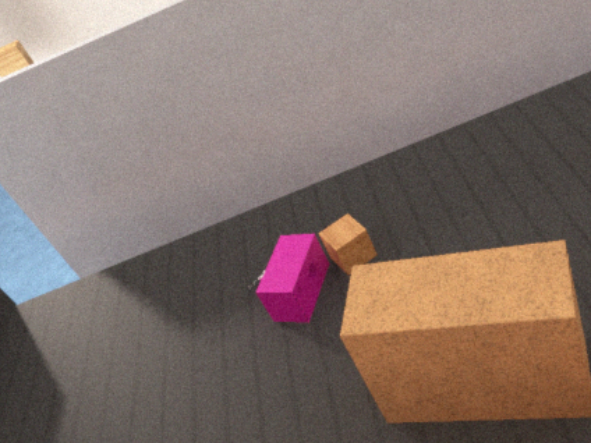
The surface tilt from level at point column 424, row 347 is 90 deg.
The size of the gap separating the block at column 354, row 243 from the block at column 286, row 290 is 0.007 meters.
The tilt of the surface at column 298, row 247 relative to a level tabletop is 0 deg.
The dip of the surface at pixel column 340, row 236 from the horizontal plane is 1 deg.
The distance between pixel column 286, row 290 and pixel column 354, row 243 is 0.122 meters.
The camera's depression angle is 37 deg.
